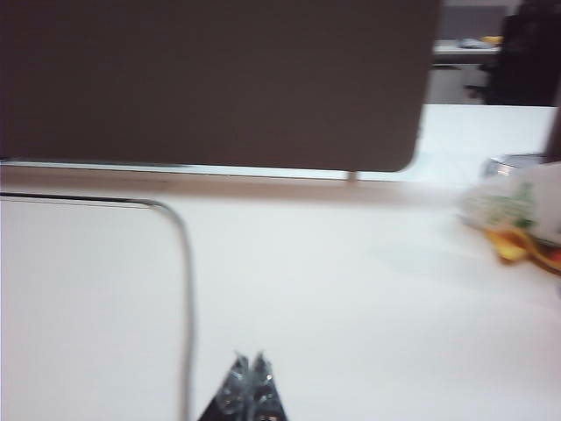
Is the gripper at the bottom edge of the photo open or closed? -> Closed or nearly closed
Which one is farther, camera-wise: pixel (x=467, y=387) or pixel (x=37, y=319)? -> pixel (x=37, y=319)
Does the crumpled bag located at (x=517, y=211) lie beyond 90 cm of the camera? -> No.
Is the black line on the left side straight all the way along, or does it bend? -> It bends, curving around a rounded corner.
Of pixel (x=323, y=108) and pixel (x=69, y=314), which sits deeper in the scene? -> pixel (x=323, y=108)
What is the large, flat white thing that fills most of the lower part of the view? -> It is a white table or worktop surface.
